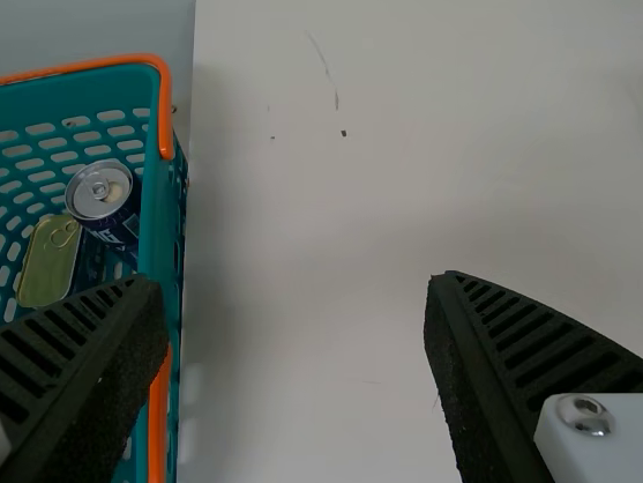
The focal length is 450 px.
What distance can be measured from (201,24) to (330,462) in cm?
40.7

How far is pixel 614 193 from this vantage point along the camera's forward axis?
0.316 meters

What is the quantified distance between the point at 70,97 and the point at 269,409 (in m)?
0.316

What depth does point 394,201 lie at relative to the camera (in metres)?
0.332

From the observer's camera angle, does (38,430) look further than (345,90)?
No

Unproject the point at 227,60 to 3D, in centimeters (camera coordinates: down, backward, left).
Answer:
(-16.7, -41.6, 8.6)

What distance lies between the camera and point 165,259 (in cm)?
28.7

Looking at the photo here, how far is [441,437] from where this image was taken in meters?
0.259

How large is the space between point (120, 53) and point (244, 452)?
1.572 ft

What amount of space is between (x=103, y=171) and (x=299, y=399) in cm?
23.5

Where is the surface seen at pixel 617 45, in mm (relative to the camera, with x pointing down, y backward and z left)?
(-166, -376, -250)

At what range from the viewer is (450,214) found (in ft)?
1.057

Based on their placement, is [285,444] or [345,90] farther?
[345,90]

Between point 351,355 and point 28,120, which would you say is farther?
point 28,120

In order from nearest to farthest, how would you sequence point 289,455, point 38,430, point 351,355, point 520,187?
1. point 38,430
2. point 289,455
3. point 351,355
4. point 520,187

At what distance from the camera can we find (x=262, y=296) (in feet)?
1.017

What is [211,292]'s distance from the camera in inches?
12.41

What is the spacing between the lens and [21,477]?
0.206 ft

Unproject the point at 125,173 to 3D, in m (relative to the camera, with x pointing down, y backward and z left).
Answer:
(-0.053, -0.356, 0.155)

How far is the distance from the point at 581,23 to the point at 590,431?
436 mm

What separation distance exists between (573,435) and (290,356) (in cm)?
23.8

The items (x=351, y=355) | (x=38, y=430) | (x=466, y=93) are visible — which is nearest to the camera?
(x=38, y=430)

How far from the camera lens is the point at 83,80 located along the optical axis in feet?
1.238
